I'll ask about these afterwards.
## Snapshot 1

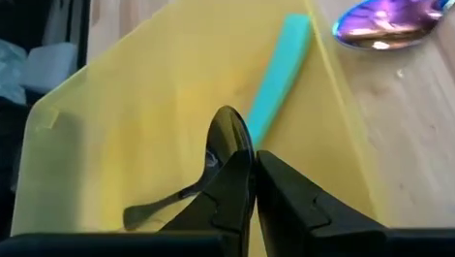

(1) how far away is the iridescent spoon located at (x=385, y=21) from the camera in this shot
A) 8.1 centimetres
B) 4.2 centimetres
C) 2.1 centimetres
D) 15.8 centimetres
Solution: D
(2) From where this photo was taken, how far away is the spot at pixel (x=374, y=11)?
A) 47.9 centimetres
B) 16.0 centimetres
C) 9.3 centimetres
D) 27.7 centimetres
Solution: B
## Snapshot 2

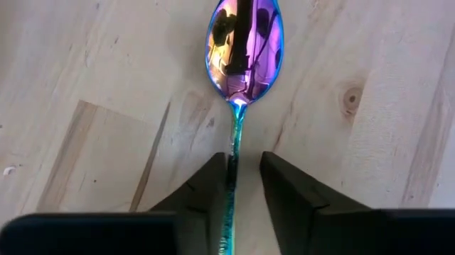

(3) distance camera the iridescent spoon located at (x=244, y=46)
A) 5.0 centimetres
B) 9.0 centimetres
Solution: B
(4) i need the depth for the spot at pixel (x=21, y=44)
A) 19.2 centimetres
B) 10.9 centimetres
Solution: B
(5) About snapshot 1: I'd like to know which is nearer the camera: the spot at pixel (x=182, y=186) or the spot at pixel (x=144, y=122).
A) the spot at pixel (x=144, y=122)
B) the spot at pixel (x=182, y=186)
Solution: B
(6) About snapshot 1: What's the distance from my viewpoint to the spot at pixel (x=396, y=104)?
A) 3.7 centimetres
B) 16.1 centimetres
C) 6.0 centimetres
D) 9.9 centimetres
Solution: B
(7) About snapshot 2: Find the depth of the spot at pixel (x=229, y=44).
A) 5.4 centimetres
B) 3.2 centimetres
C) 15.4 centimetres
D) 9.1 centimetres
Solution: D
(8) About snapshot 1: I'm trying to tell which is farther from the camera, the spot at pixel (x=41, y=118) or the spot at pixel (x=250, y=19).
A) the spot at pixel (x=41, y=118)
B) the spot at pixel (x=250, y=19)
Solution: A
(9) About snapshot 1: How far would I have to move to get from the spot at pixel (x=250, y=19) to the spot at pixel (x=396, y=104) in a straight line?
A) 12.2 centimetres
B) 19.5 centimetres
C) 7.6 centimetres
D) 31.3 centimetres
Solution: A
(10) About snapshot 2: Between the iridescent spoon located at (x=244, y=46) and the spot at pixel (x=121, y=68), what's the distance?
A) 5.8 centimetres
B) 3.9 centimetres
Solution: A
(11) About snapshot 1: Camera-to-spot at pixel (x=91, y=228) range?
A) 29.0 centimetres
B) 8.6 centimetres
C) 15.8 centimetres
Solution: A
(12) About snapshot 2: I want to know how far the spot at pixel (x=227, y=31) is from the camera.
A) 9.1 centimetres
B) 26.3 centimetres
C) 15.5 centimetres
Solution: A
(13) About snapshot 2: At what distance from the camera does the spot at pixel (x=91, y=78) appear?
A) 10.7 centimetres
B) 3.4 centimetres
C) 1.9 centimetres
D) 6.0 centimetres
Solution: A
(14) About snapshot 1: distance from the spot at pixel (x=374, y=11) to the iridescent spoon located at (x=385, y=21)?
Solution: 0.8 centimetres
